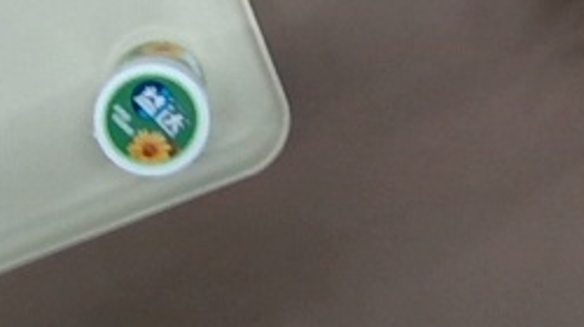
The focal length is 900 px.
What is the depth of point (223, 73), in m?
0.505
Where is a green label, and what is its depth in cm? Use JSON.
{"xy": [150, 115], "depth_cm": 42.1}
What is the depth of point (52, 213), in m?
0.507
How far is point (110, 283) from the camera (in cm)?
51.9
